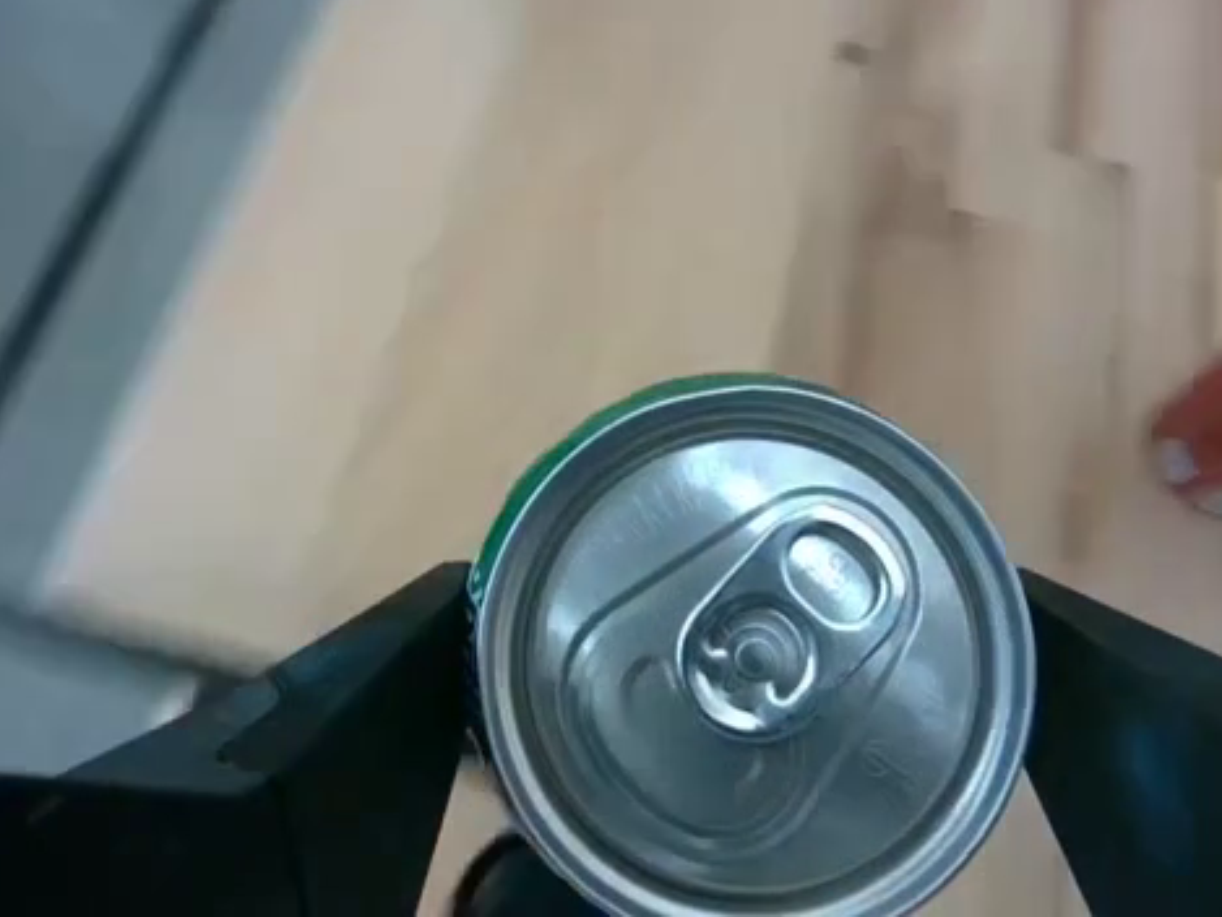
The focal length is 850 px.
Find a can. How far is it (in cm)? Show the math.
Pixel: (751, 639)
Opposite edges: (475, 646), (1030, 646)
Span in the image = 1030 − 475 = 555 px
Actual span ≈ 5.5 cm
Distance from the camera = focal length × actual span ÷ span in the image = 850 × 5.5 ÷ 555 = 8.4 cm
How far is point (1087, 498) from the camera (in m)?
0.381
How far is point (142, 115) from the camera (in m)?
1.567
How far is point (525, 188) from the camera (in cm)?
45.9
